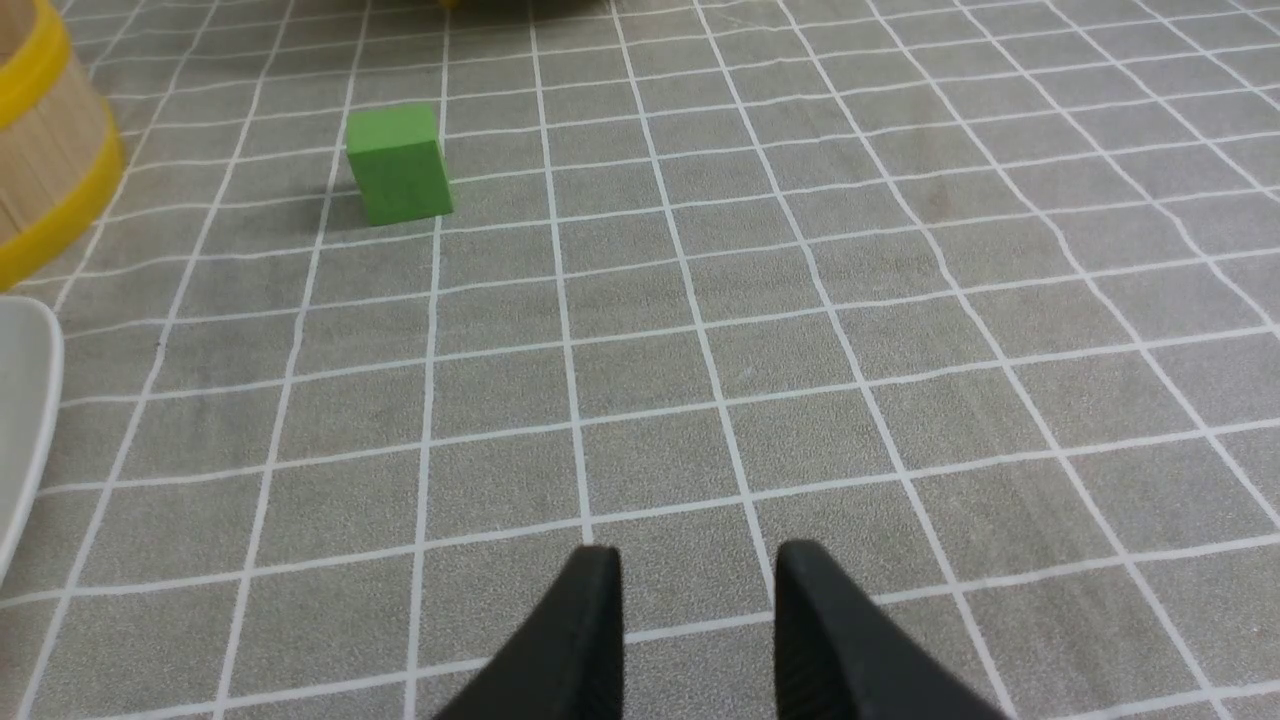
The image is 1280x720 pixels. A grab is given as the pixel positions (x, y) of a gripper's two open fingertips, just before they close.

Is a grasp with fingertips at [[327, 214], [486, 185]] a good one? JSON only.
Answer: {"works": true}

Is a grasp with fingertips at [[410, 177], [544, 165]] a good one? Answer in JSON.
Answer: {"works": false, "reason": "finger_hits_object"}

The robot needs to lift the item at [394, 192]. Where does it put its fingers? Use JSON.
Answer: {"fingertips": [[337, 195], [474, 174]]}

